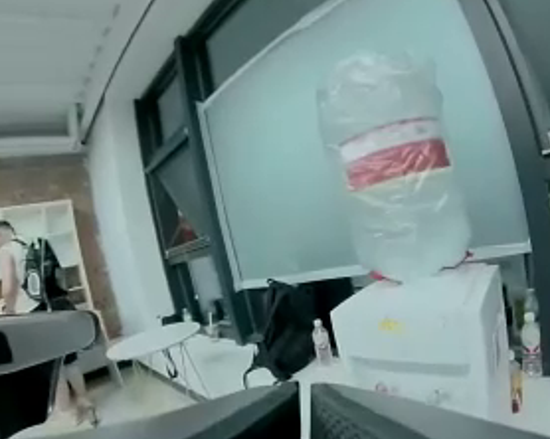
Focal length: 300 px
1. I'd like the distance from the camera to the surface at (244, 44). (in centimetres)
approx. 184.3 centimetres
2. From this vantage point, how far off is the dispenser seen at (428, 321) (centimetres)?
approx. 47.6 centimetres
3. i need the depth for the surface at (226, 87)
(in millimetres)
approx. 1925 millimetres
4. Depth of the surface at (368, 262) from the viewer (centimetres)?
approx. 60.7 centimetres
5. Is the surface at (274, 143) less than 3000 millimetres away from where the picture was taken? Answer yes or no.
yes
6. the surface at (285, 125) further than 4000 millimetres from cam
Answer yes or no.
no
